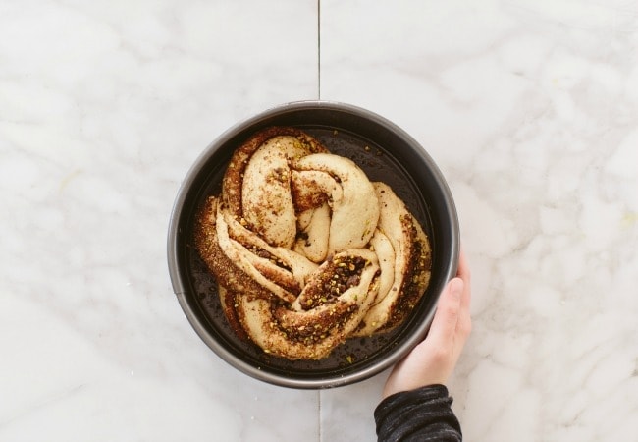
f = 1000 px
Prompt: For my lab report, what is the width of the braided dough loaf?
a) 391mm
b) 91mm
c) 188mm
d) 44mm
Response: c

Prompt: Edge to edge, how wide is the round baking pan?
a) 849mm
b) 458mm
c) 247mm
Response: c

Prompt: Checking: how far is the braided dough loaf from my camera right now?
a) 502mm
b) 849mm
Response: b

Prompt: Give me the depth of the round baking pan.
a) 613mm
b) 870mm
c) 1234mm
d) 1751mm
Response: b

